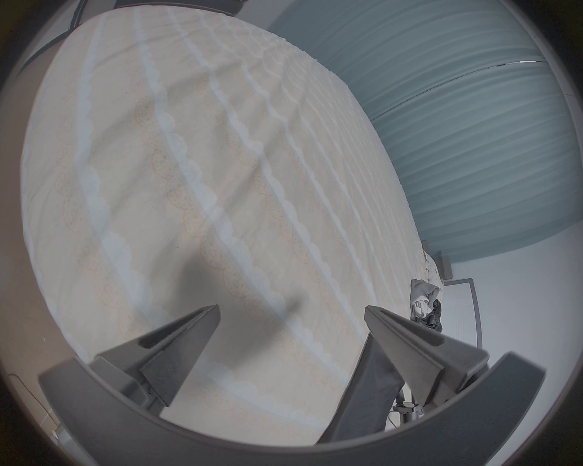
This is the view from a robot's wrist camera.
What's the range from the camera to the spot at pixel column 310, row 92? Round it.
Close to 31 cm.
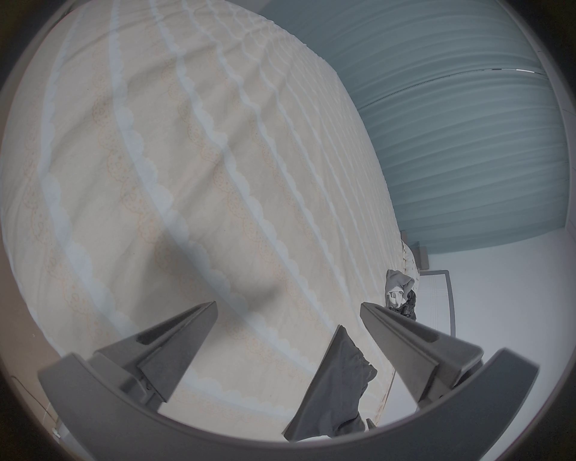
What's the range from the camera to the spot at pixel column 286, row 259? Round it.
Close to 18 cm.
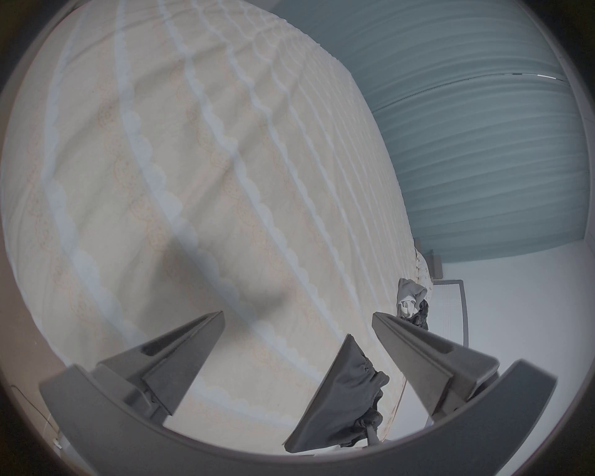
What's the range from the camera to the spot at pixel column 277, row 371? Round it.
Close to 15 cm.
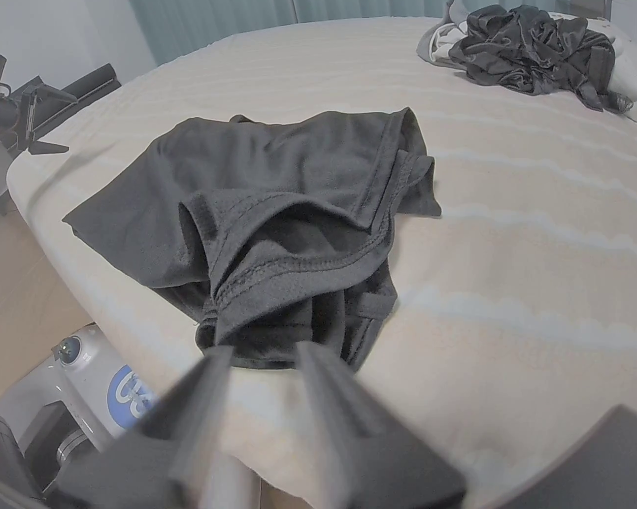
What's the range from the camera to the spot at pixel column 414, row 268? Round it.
Close to 15 cm.
